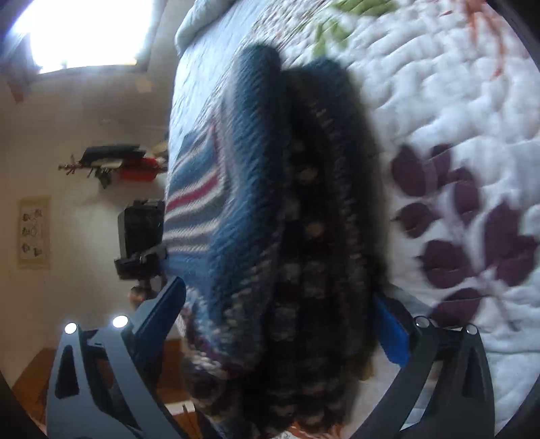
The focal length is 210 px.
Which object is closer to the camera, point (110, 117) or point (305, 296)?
point (305, 296)

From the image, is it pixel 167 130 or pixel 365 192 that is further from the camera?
pixel 167 130

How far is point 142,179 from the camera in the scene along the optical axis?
2.06 metres

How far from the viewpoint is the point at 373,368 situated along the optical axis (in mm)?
94

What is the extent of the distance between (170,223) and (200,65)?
0.77 meters

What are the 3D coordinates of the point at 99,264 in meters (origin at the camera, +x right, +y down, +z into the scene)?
(-2.058, 0.515, 1.800)

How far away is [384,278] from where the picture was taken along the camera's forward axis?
9.5 cm

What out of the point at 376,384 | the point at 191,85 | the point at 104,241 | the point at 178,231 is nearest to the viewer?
the point at 376,384

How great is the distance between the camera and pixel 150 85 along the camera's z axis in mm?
1649

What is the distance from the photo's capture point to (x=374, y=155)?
99mm

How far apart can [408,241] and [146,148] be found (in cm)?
292.3

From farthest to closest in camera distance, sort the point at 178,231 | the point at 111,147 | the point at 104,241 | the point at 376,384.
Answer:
1. the point at 104,241
2. the point at 111,147
3. the point at 178,231
4. the point at 376,384

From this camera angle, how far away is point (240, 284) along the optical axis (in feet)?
0.26

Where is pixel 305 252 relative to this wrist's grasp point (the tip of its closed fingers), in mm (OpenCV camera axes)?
(15, -22, -33)

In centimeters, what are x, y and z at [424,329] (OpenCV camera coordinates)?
(5.9, 4.2, 5.5)

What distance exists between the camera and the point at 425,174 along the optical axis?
0.07 metres

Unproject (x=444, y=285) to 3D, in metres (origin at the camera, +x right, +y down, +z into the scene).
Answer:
(0.078, 0.029, 0.066)

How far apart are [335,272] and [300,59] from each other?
185 millimetres

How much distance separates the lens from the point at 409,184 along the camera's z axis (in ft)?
0.27

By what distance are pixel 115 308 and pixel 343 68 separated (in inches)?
113.74

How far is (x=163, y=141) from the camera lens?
2314 mm

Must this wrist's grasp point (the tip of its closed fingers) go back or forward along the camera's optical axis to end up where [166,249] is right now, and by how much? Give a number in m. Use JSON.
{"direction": "forward", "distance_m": 0.074}

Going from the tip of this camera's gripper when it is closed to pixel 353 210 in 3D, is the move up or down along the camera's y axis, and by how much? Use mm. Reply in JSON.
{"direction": "up", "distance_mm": 42}

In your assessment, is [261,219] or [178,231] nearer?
[261,219]

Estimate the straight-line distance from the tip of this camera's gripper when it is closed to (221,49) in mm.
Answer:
616

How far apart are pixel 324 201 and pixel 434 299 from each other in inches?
2.94

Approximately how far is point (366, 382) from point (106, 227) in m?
2.72
